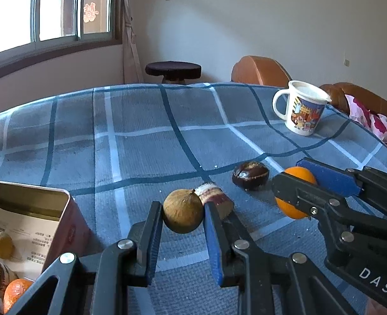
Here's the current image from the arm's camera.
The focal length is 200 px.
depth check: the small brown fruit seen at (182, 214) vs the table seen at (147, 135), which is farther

The table lies farther out.

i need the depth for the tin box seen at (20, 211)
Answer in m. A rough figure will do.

The camera is 0.15 m from the tin box seen at (20, 211).

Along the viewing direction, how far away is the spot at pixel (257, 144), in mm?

Close to 312 mm.

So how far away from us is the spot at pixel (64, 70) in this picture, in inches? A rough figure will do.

It's 46 in away.

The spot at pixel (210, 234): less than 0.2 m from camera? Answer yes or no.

yes

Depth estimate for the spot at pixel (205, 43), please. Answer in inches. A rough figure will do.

Around 84 in.

